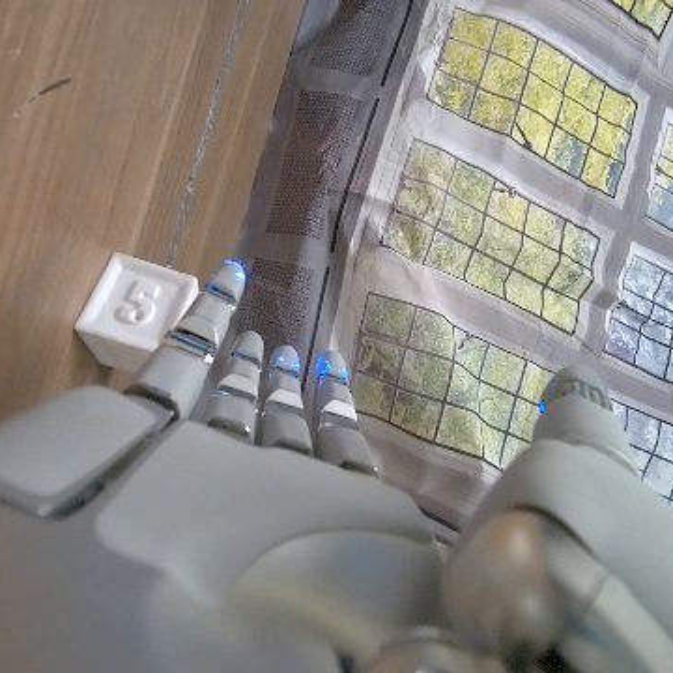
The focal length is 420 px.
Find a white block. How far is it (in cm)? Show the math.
Position in the image: (144, 292)
Edges: (105, 363), (160, 265)
Apparent span = √((160 - 105)² + (363 - 265)²) = 112 px
True span ≈ 6.9 cm
Distance from the camera = focal length · true span / apparent span = 420 · 6.9 / 112 = 25.9 cm
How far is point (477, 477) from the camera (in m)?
0.569
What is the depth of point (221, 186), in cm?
46.4
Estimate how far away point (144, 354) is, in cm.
25.3
